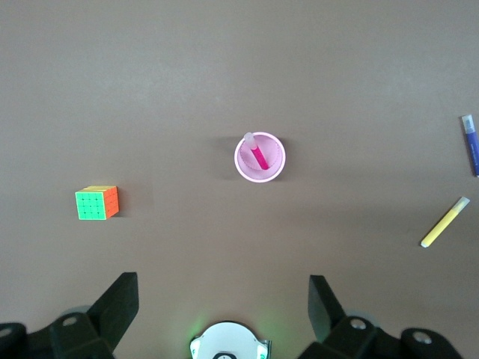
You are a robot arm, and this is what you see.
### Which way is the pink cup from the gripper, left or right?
Looks like right.

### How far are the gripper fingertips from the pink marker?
Approximately 36.0 cm.

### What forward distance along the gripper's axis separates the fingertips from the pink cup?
About 39.1 cm, forward only.

